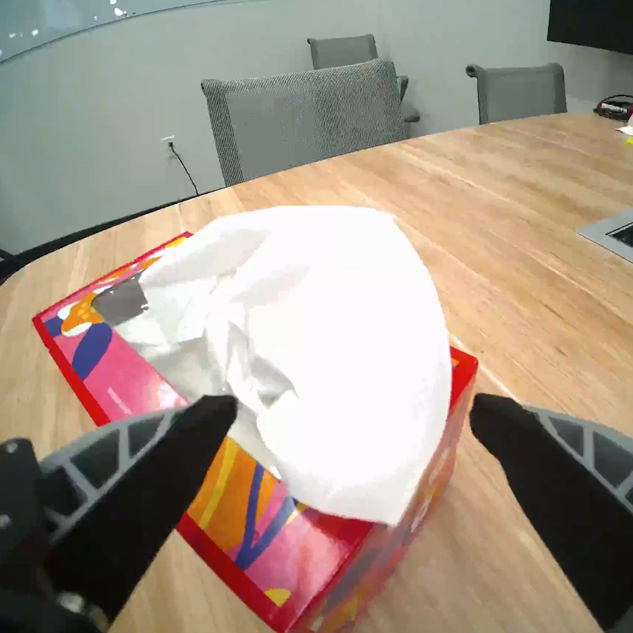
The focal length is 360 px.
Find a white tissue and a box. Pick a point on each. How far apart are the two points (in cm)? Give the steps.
White tissue: at (305, 312), depth ≈ 13.5 cm
Box: at (305, 567), depth ≈ 9.4 cm
Gap in the image plane ≈ 7.3 cm
Depth gap = 13.5 − 9.4 = 4.1 cm
Straight-line distance = √(gap in the image plane² + depth gap²) = √(7.3² + 4.1²) = 8.4 cm
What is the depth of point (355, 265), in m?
0.14
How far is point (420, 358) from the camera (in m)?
0.11
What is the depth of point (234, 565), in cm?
9.5
